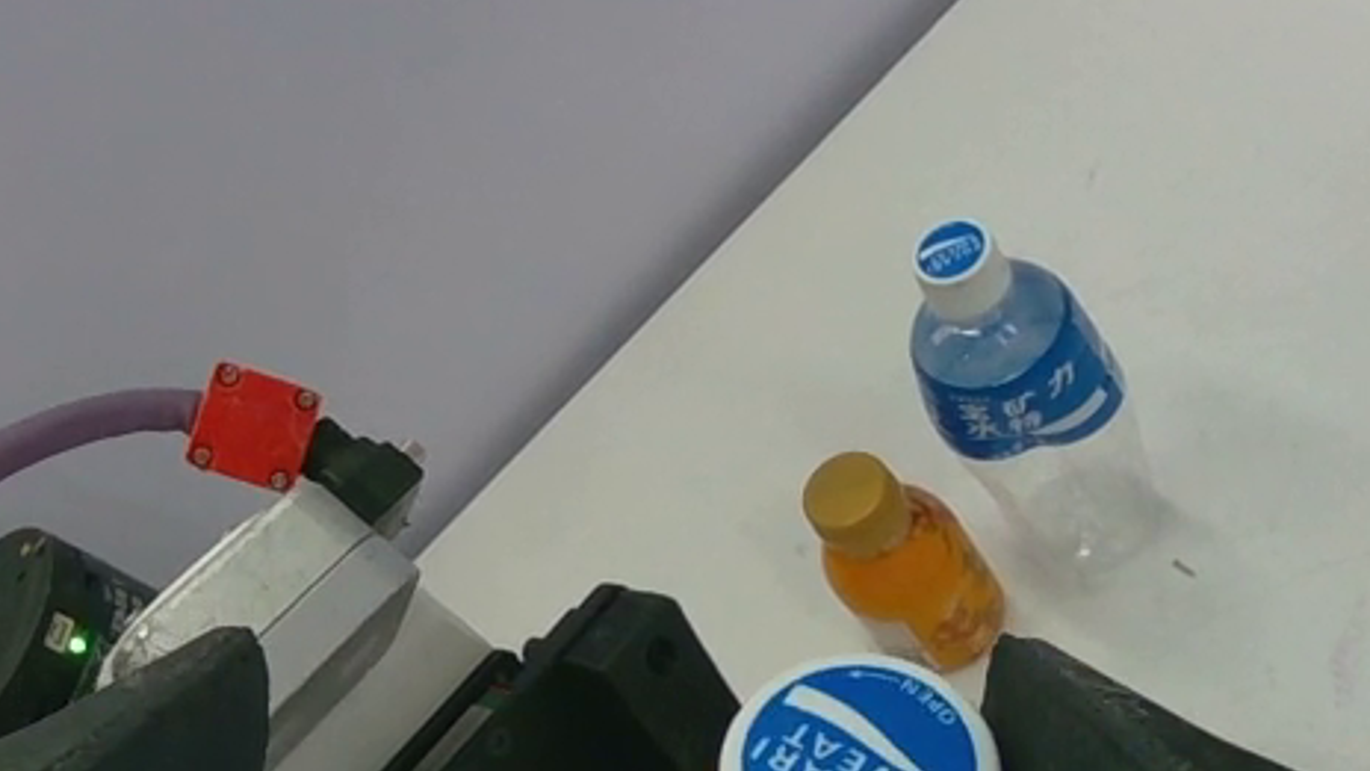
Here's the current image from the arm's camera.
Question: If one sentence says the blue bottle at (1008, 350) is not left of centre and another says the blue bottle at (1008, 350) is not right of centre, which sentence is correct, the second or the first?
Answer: The first

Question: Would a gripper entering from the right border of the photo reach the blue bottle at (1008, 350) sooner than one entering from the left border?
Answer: Yes

